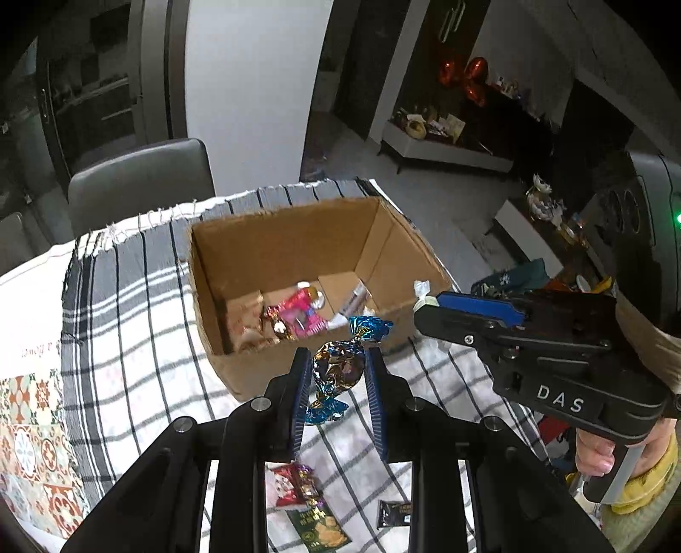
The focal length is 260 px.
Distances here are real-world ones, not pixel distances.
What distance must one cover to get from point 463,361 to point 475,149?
2.772m

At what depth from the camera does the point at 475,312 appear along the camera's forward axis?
0.480 feet

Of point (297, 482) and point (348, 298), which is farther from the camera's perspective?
point (348, 298)

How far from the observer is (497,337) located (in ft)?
0.311

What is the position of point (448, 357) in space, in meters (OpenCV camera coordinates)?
(0.173, 0.106, 0.374)

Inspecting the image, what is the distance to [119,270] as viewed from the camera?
1.107 ft

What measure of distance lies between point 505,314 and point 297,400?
12.5cm

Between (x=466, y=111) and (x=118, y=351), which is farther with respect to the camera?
(x=466, y=111)

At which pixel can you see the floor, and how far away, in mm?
[426, 182], 2217 mm

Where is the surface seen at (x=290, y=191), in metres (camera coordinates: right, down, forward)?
(-0.101, -0.209, 0.527)

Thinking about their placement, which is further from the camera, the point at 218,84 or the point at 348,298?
the point at 218,84

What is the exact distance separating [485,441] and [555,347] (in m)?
0.052

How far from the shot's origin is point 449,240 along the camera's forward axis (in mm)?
1745

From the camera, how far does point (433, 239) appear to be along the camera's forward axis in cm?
171.3

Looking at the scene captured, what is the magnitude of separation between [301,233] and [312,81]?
3.648ft

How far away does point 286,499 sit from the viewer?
8.39 inches

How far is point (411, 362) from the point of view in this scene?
35.9 cm

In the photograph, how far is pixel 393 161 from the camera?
7.571 ft
